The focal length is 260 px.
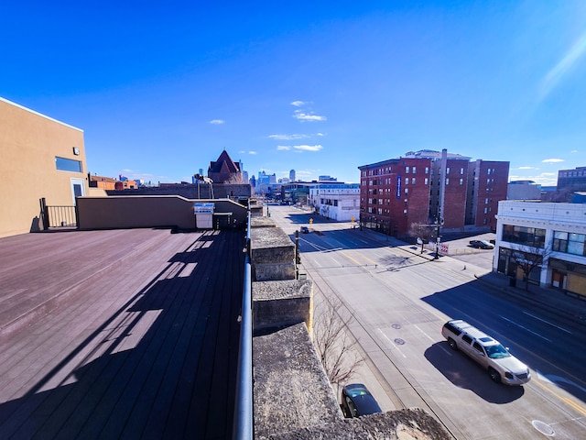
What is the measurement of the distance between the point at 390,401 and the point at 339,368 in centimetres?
231

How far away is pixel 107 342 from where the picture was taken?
3400mm

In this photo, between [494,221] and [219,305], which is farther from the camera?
[494,221]

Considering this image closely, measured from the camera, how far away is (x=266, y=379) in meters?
2.06

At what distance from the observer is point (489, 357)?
11.7 meters

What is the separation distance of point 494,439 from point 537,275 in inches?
777

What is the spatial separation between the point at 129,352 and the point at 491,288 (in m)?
27.5

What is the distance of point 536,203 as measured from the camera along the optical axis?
22.2 m

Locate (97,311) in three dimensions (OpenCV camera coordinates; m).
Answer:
(-3.17, 1.48, 4.21)

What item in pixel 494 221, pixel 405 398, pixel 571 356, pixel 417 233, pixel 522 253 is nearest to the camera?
pixel 405 398

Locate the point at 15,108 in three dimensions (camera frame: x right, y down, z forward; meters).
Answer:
(-11.05, -4.42, 10.33)

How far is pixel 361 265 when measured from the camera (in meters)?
29.1

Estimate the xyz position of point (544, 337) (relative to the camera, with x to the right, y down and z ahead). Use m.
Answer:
(14.41, 6.75, 14.89)

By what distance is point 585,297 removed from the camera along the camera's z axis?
1870 centimetres

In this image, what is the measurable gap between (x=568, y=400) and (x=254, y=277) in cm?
1484

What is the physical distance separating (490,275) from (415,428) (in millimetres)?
30229

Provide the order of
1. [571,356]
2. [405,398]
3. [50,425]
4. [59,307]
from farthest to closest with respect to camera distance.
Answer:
[571,356] → [405,398] → [59,307] → [50,425]

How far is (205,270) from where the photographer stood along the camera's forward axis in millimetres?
6305

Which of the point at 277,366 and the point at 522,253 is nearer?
the point at 277,366

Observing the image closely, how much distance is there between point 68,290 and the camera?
14.9 ft

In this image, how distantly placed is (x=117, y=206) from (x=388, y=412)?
1355 cm

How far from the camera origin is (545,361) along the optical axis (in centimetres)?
1285
